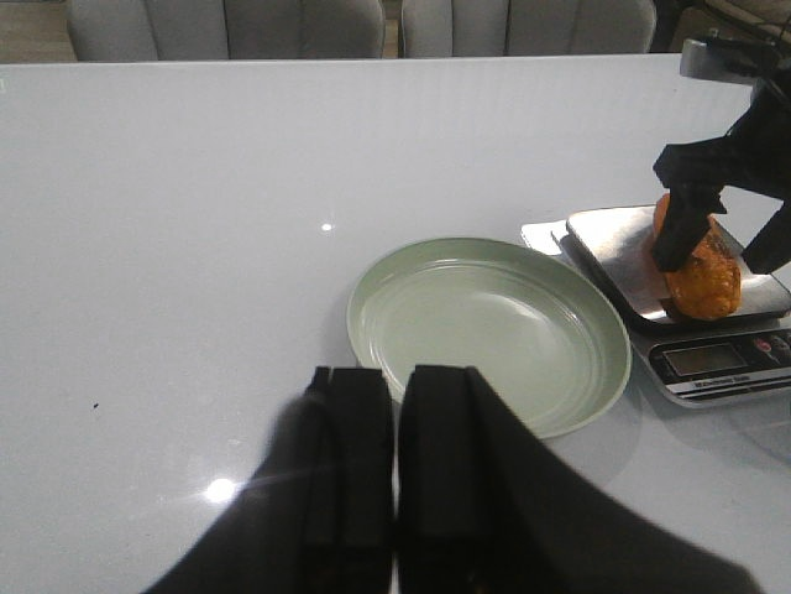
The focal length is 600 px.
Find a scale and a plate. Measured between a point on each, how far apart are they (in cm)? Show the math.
Scale: pixel (734, 358), depth ≈ 42.4 cm
Plate: pixel (492, 306), depth ≈ 46.8 cm
Offset in the image plane ≈ 16.4 cm
Depth offset = 46.8 - 42.4 = 4.4 cm
Straight-line distance = sqrt(offset in the image plane^2 + depth offset^2) = sqrt(16.4^2 + 4.4^2) = 17.0 cm
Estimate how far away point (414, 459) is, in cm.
8.9
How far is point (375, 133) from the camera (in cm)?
69.2
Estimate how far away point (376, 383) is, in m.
0.107
